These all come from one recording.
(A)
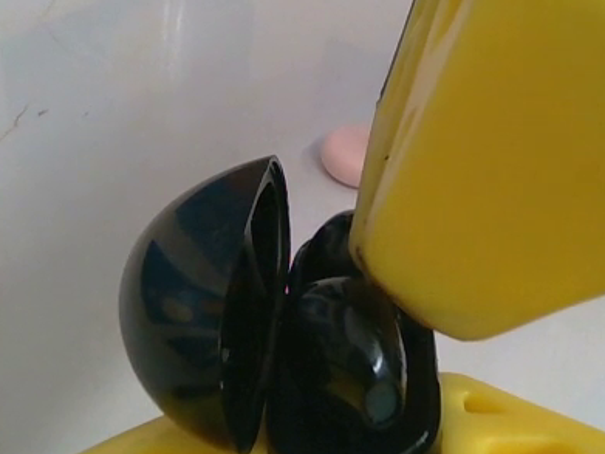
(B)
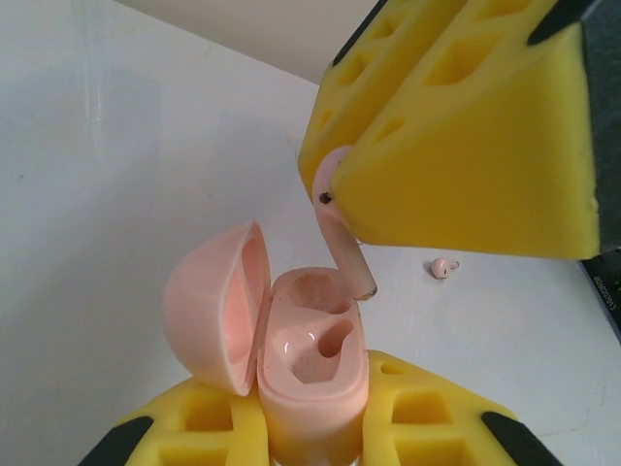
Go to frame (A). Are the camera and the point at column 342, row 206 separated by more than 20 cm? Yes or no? Yes
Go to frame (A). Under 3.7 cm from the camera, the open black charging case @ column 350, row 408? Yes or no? No
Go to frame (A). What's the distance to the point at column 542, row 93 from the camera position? Looks like 4.2 cm.
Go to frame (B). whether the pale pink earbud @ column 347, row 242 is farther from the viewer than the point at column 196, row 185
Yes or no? No
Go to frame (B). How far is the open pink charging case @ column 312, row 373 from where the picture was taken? I'd say 7.2 cm.
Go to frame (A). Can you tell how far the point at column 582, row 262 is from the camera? Roughly 4.8 cm from the viewpoint.
